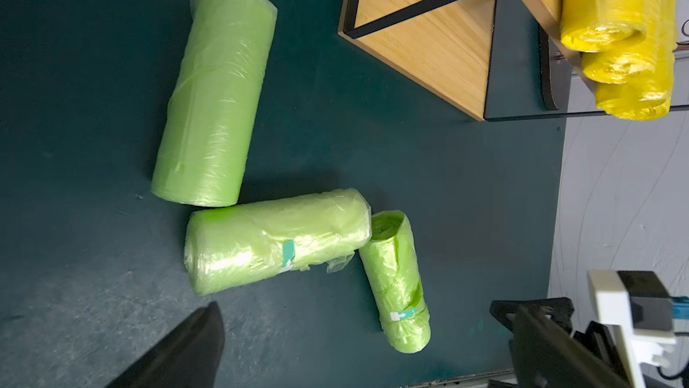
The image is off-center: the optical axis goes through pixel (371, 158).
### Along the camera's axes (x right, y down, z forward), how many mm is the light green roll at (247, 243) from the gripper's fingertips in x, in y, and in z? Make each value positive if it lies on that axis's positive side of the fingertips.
(-81, 5, 108)

